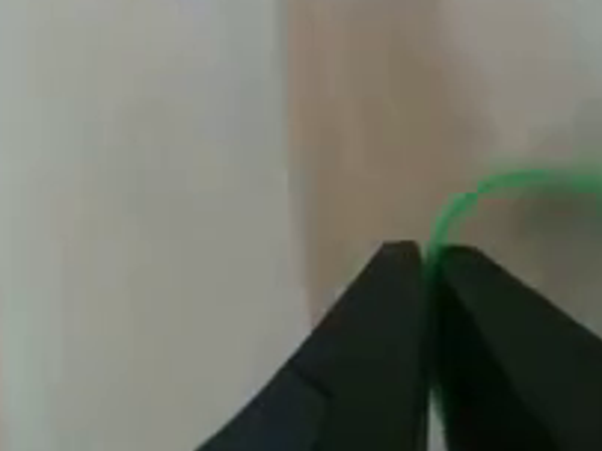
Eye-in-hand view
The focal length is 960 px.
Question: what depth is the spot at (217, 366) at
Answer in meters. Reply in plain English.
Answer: Its depth is about 0.126 metres.

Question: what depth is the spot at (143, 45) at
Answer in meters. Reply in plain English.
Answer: Its depth is about 0.119 metres.

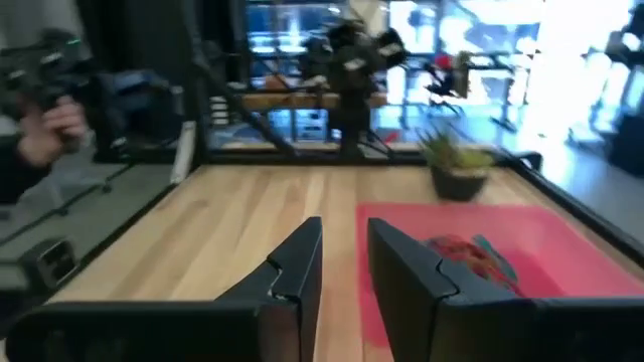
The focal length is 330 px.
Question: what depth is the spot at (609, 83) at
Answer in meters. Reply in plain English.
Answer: Its depth is about 3.473 metres.

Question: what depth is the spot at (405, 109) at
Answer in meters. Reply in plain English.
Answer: Its depth is about 4.354 metres.

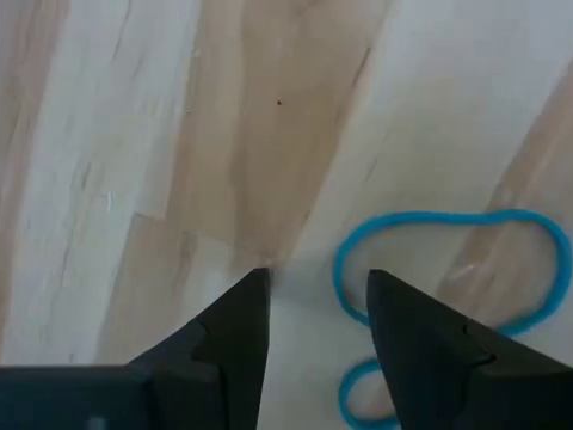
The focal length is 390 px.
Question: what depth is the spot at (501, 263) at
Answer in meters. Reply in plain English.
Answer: Its depth is about 0.111 metres.

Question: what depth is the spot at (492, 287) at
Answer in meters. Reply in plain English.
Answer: Its depth is about 0.114 metres.

